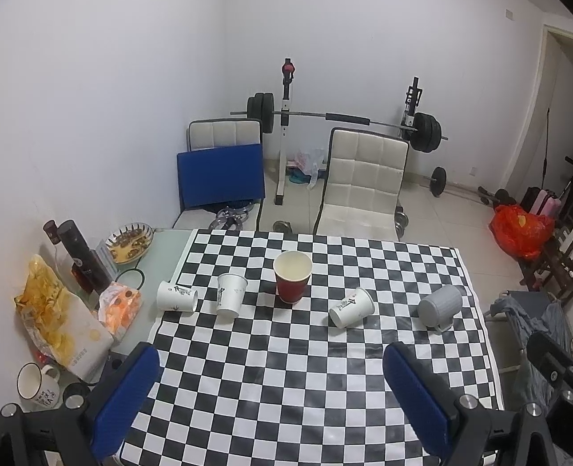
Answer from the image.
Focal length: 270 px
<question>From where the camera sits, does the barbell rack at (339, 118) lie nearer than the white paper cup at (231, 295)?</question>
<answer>no</answer>
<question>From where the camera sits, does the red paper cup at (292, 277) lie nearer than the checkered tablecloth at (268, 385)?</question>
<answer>no</answer>
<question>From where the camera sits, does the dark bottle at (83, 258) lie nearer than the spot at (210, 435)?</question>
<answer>no</answer>
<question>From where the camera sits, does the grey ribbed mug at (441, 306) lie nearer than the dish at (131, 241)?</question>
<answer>yes</answer>
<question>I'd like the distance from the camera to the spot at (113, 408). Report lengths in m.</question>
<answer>~0.063m</answer>
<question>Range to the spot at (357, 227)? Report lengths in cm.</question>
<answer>~132.1cm</answer>
